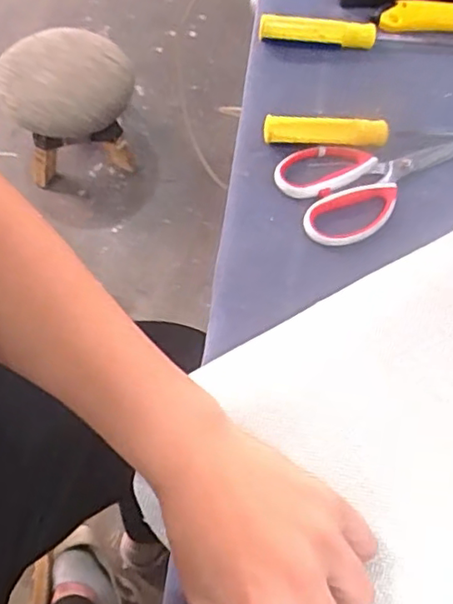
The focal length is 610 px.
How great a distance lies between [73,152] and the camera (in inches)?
62.47

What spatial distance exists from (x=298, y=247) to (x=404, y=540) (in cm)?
24.9

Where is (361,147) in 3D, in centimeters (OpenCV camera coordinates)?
(12.8, -14.7, 57.4)

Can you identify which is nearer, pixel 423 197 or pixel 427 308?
pixel 427 308

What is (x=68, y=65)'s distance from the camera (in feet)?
4.549

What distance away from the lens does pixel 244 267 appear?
1.709 feet

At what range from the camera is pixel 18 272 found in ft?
1.135

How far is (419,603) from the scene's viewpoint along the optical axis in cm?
36.1

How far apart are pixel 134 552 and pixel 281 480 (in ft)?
2.891

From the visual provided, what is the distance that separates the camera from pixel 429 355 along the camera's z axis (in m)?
0.415

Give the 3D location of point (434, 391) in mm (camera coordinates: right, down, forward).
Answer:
(136, 58, 404)

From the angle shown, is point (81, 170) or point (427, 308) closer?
point (427, 308)

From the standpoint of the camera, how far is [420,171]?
578mm

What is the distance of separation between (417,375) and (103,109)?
1152 millimetres

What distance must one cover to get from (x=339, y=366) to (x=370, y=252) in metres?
0.146

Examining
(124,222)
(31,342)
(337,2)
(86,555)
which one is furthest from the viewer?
(124,222)

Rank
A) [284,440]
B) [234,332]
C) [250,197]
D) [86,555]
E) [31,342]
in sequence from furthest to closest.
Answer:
[86,555]
[250,197]
[234,332]
[284,440]
[31,342]

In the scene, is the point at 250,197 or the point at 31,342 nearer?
the point at 31,342

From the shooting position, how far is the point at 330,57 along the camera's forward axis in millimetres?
618

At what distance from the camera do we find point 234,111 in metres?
1.525

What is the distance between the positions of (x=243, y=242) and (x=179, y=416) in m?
0.222

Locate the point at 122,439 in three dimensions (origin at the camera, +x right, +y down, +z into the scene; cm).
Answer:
(-6.0, 7.9, 35.2)

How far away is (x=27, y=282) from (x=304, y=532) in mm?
205
